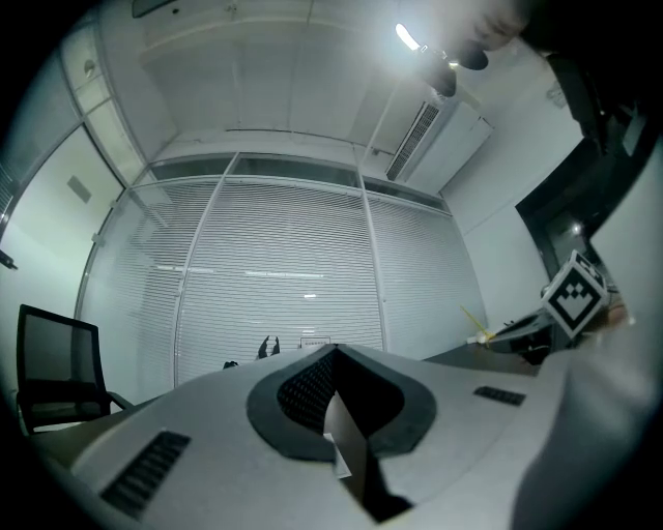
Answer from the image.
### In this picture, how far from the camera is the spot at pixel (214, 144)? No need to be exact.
123 cm

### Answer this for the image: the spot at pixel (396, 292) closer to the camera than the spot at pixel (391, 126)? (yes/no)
yes

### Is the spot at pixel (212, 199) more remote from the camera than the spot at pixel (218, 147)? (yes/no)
no

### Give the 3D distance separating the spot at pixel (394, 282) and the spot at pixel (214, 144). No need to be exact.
235 cm

